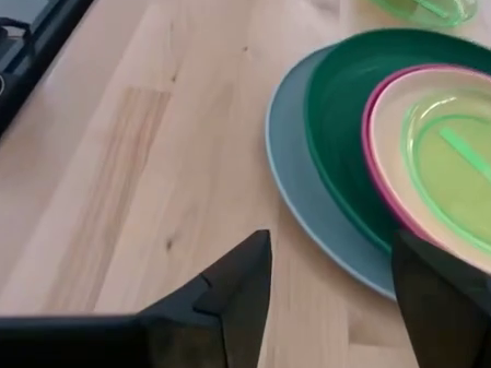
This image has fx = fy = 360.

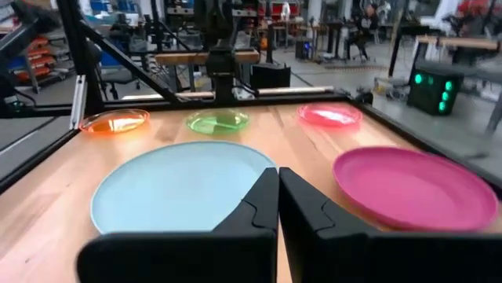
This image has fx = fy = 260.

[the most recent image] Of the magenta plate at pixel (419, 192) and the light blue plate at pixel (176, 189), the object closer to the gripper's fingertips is the light blue plate.
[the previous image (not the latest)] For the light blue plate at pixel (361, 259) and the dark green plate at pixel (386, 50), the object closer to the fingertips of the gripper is the light blue plate.
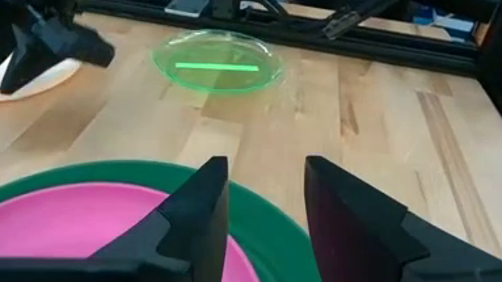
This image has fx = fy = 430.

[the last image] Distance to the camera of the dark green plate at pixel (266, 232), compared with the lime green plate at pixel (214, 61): closer.
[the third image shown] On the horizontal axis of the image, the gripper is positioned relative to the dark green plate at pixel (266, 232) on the left.
